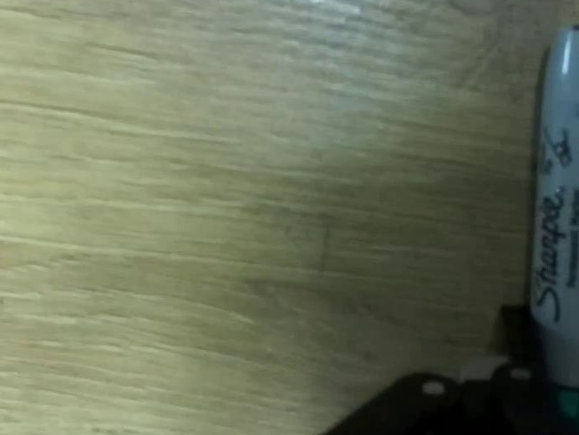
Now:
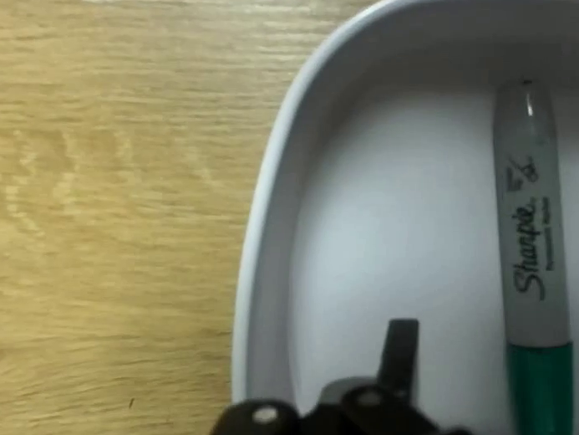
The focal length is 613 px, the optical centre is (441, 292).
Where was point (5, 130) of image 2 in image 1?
out of view
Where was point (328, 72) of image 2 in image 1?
out of view
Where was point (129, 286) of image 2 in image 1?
out of view
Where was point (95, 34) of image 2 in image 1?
out of view
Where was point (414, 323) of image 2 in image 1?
on the gripper
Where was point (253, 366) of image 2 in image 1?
out of view
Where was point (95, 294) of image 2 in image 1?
out of view
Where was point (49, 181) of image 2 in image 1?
out of view
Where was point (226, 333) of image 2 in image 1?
out of view
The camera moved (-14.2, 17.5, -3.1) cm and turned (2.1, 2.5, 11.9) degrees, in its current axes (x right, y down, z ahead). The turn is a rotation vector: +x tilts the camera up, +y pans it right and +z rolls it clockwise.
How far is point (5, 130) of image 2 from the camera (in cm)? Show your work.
In image 1: out of view, so can't triangulate
Depth ≈ 19.2 cm
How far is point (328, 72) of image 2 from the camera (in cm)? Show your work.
In image 1: out of view, so can't triangulate
Depth ≈ 15.4 cm
